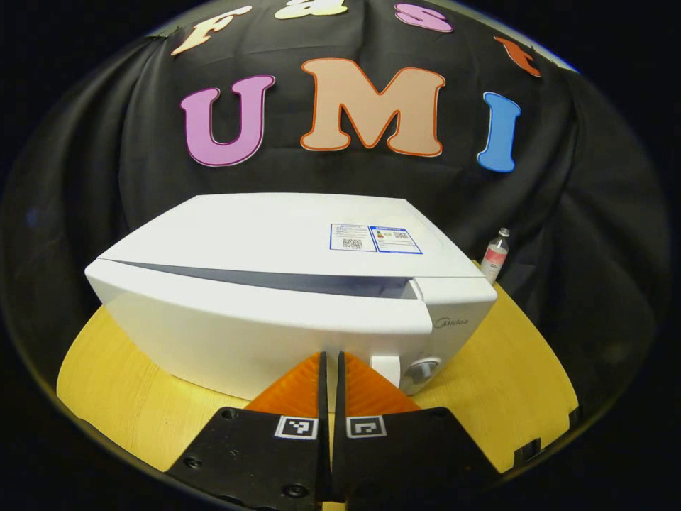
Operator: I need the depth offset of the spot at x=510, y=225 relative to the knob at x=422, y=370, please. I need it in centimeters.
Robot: 36.6 centimetres more distance.
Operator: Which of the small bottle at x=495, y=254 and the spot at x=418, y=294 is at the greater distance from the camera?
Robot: The small bottle at x=495, y=254 lies farther out.
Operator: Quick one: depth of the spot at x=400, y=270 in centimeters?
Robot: That's 17.8 centimetres.
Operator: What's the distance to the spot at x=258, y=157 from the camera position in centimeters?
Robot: That's 51.8 centimetres.
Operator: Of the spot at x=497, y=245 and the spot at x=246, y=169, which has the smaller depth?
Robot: That would be the spot at x=497, y=245.
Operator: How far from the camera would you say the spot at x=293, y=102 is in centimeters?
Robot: Looks like 43.3 centimetres.
